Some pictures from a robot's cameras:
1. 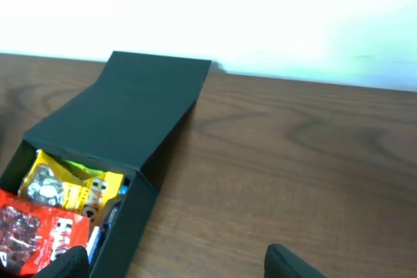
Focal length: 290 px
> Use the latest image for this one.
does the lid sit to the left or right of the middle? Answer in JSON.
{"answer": "left"}
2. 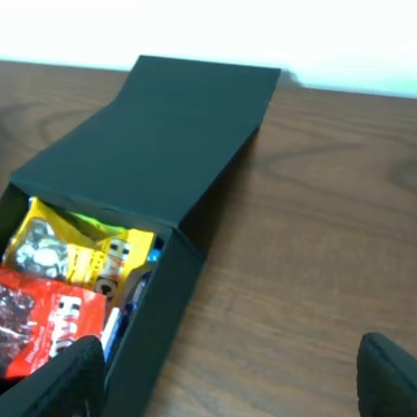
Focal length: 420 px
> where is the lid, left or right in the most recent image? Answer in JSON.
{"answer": "left"}
